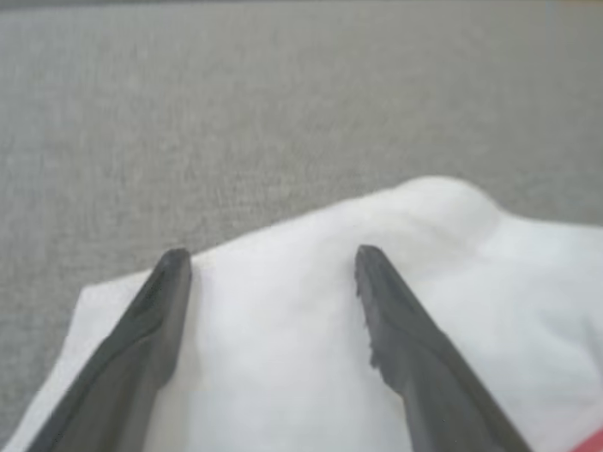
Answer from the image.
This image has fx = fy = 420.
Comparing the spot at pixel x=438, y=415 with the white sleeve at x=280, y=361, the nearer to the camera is the spot at pixel x=438, y=415.
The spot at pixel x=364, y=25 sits 19 centimeters from the camera.
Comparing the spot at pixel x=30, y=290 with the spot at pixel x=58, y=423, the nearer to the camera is the spot at pixel x=58, y=423.
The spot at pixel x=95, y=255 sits 10 centimeters from the camera.
